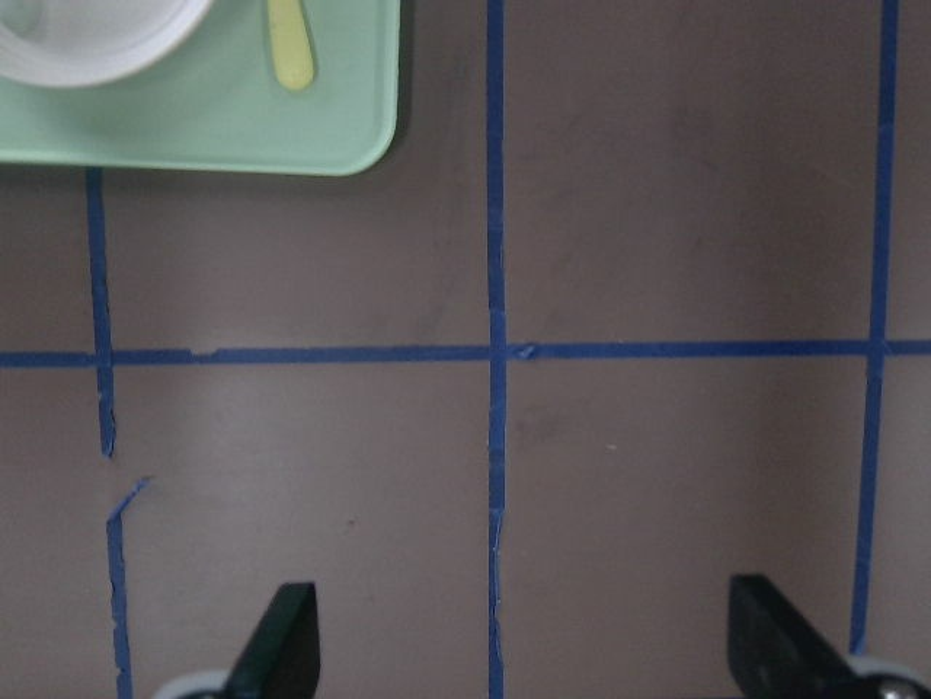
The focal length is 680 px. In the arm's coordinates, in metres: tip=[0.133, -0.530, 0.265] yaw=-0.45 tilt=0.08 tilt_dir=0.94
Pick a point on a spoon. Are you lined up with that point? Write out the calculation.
Spoon: at (293, 57)
Going straight down, the gripper lands at: (486, 431)
Offset right in the picture ≈ -0.110 m
Offset up in the picture ≈ 0.227 m
Picture right, in the arm's axes = (cos(yaw), sin(yaw)) = (cos(-0.45), sin(-0.45)) = (0.900, -0.435)
Picture up, in the arm's axes = (-sin(yaw), cos(yaw)) = (0.435, 0.900)
Move = offset right × picture right + offset up × picture up = -0.110 × (0.900, -0.435) + 0.227 × (0.435, 0.900) = (0.000, 0.252) m
Goal = tip + move = (0.133, -0.530) + (0.000, 0.252) = (0.133, -0.278) m
Distance to move = √(0.000² + 0.252²) = 0.252 m
Lined up (within 0.02 m)? 0.252 ≥ 0.02, so no
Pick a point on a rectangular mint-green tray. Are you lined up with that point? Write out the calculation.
Rectangular mint-green tray: at (208, 108)
Going straight down, the gripper lands at: (486, 431)
Offset right in the picture ≈ -0.162 m
Offset up in the picture ≈ 0.199 m
Picture right, in the arm's axes = (cos(yaw), sin(yaw)) = (cos(-0.45), sin(-0.45)) = (0.900, -0.435)
Picture up, in the arm's axes = (-sin(yaw), cos(yaw)) = (0.435, 0.900)
Move = offset right × picture right + offset up × picture up = -0.162 × (0.900, -0.435) + 0.199 × (0.435, 0.900) = (-0.059, 0.250) m
Goal = tip + move = (0.133, -0.530) + (-0.059, 0.250) = (0.074, -0.280) m
Distance to move = √((-0.059)² + 0.250²) = 0.257 m
Lined up (within 0.02 m)? 0.257 ≥ 0.02, so no
